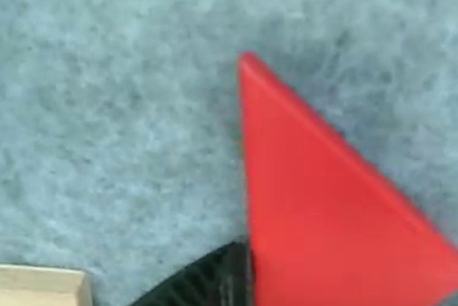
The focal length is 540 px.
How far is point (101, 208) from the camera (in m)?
0.12
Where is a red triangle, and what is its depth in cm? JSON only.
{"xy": [350, 260], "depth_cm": 11.3}
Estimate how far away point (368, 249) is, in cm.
11.2
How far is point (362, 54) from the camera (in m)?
0.11
